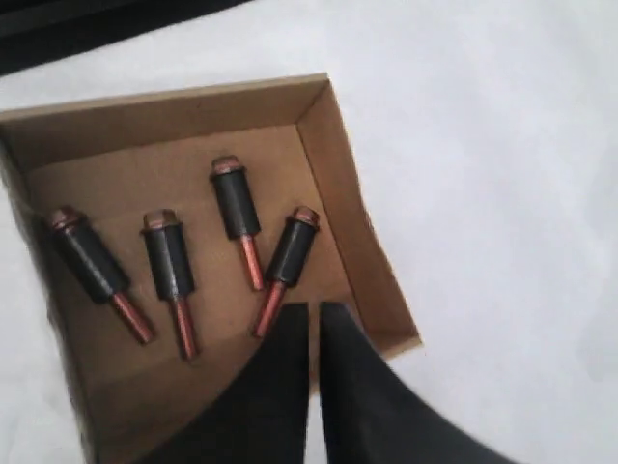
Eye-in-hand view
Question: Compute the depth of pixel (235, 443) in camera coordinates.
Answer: Approximately 0.063 metres

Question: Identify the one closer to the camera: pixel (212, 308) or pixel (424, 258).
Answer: Pixel (212, 308)

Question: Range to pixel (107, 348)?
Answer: Approximately 0.203 metres

